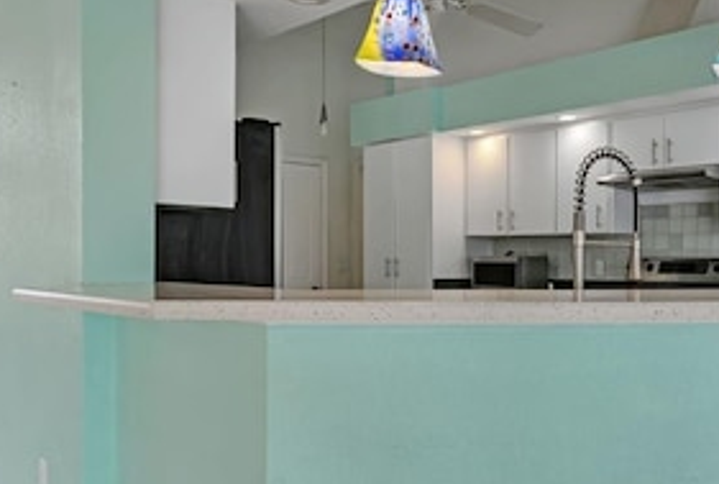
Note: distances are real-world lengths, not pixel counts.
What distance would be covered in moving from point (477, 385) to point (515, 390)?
0.30 feet

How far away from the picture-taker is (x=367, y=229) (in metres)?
6.68

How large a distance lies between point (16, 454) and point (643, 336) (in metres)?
2.65

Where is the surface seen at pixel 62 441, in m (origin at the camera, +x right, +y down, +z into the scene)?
(-0.99, 0.69, 2.97)

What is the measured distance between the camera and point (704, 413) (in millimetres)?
1769

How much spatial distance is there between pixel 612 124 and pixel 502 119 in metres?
0.85

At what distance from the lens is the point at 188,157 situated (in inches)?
125

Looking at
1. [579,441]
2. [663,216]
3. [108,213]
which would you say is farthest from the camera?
[663,216]

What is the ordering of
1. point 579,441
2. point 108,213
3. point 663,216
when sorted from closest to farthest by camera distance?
point 579,441 → point 108,213 → point 663,216

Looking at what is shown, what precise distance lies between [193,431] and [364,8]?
18.6ft

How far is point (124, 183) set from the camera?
2983 millimetres

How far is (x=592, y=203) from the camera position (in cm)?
540

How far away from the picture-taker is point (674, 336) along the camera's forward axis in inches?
70.3

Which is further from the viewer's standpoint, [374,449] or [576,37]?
[576,37]

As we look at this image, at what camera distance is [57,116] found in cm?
309

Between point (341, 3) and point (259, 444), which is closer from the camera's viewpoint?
point (259, 444)

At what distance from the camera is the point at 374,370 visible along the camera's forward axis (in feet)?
6.26

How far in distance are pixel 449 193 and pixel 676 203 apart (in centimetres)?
181

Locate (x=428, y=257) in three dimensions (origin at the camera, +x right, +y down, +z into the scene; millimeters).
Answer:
(550, 122, 6129)

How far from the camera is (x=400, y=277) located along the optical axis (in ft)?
21.0

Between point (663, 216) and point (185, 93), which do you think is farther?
point (663, 216)

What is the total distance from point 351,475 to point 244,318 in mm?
455

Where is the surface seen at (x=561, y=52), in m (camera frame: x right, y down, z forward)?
(1.61, -1.50, 6.20)
